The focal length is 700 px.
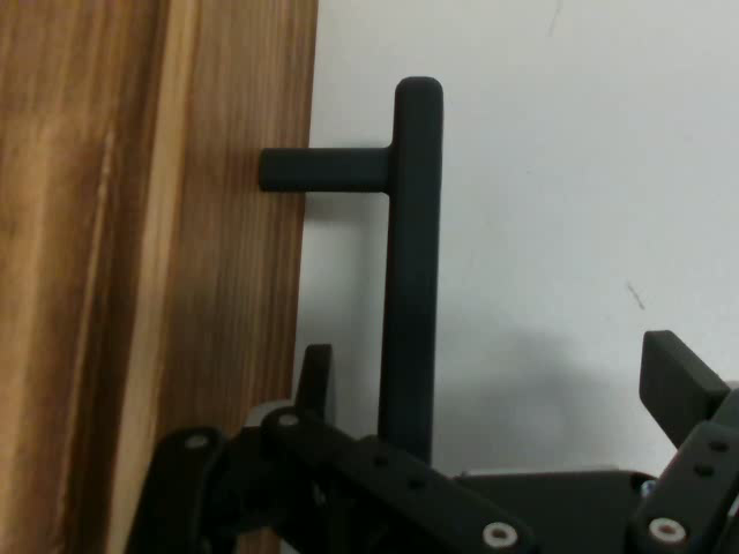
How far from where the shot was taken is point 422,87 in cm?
21.4

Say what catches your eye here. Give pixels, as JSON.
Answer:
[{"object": "black bar handle", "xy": [412, 267]}]

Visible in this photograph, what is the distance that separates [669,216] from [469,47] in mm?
95

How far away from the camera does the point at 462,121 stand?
260 millimetres

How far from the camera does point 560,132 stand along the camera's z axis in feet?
0.831

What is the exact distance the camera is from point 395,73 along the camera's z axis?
268mm

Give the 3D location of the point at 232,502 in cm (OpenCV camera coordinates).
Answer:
(-2.5, 4.0, 12.5)

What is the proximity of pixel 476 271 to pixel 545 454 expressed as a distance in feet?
0.215

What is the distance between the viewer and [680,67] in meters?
0.252

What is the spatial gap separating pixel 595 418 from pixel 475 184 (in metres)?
0.091

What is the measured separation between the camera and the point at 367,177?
0.212 metres

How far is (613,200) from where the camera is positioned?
0.806 ft

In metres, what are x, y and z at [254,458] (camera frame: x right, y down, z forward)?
(-0.022, 0.035, 0.134)

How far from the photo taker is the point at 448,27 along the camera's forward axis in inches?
10.54

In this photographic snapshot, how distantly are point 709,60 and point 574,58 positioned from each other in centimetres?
4.6
